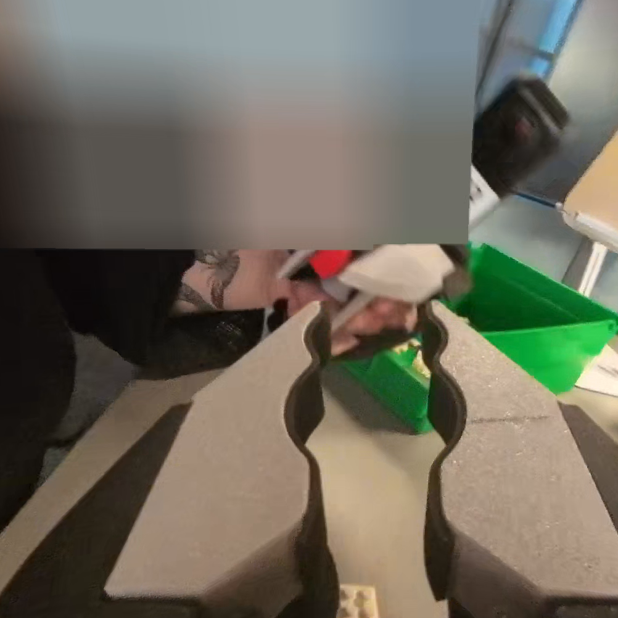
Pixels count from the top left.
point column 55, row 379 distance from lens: 282 mm
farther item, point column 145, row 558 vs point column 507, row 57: point column 507, row 57
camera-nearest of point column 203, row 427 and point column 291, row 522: point column 291, row 522
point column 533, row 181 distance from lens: 1454 mm
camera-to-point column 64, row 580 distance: 67 mm
